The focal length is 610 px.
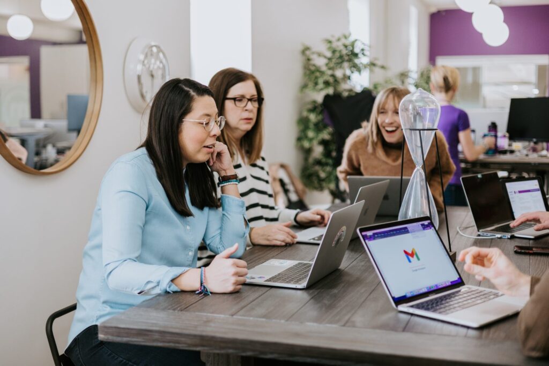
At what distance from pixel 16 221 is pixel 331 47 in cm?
381

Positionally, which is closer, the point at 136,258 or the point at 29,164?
the point at 136,258

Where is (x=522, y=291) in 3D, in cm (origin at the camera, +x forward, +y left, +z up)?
(146, -59, -26)

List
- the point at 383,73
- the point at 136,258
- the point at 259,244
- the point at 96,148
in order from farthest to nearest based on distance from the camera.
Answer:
the point at 383,73, the point at 96,148, the point at 259,244, the point at 136,258

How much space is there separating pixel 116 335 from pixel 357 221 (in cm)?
97

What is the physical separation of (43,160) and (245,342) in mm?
1546

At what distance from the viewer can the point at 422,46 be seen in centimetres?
1112

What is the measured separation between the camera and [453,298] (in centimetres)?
151

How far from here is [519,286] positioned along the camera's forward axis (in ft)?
4.78

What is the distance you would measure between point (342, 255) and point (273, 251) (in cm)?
35

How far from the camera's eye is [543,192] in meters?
2.69

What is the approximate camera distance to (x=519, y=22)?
36.4 feet

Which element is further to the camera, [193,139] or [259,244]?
[259,244]

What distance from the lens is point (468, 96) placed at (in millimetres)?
11578

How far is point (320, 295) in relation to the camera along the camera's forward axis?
159cm

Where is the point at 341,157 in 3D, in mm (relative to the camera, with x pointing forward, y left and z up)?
(5367, -586, 226)

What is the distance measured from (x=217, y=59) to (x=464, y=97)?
8359 millimetres

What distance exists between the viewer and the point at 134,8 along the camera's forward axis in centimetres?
308

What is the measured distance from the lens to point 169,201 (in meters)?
1.84

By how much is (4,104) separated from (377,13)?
6812 millimetres

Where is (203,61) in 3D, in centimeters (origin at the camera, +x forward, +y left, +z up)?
(429, 50, 86)

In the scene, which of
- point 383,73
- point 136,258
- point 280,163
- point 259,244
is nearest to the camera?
point 136,258
